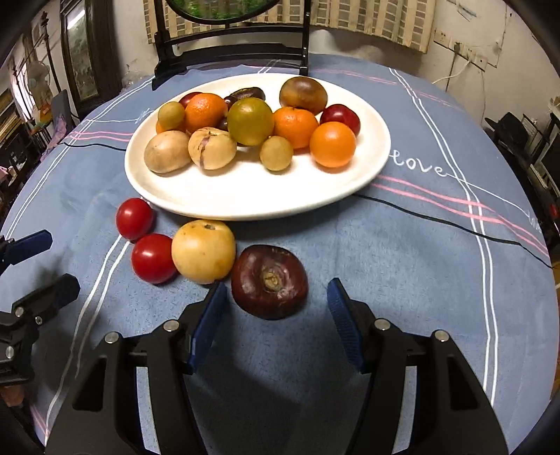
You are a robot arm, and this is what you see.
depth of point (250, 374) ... 10 centimeters.
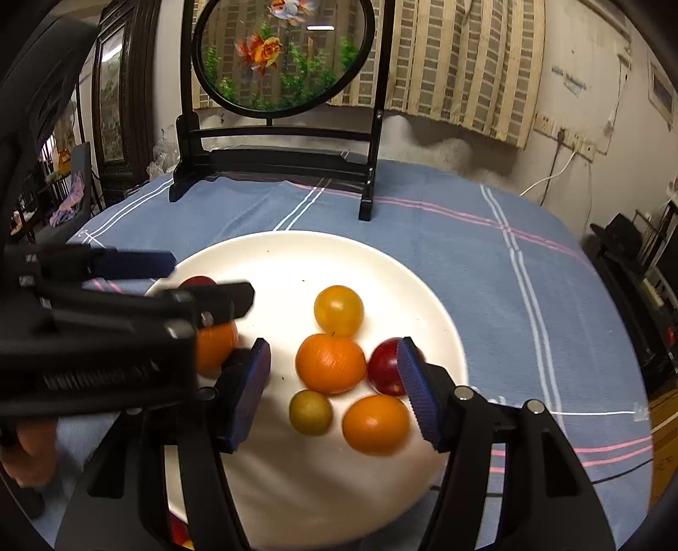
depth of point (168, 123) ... 107 centimeters.
